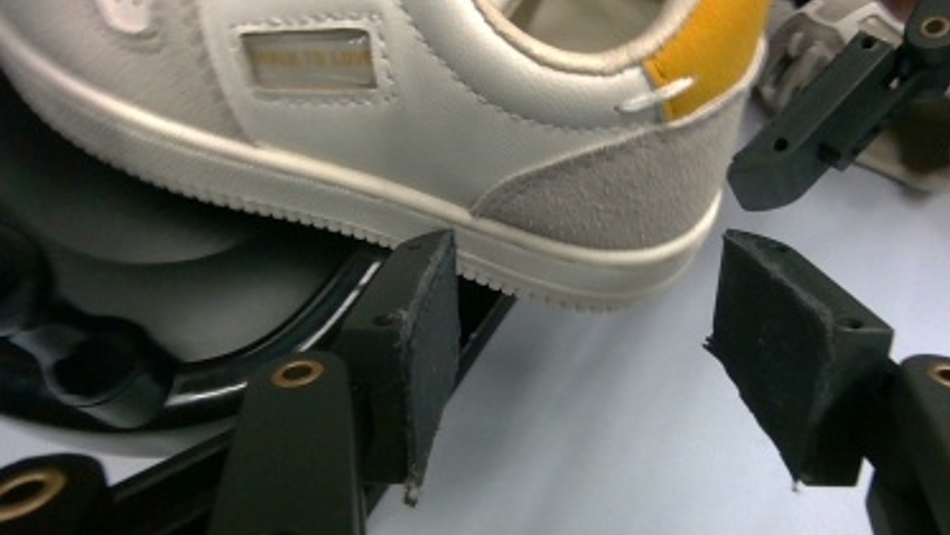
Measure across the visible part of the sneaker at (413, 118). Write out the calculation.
Real span ≈ 13.9 cm
Edge pixels: (47, 118), (739, 118)
Apparent span = 739 - 47 = 692 px
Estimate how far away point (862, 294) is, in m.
0.24
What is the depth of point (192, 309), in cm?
12.0
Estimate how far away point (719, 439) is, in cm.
20.3
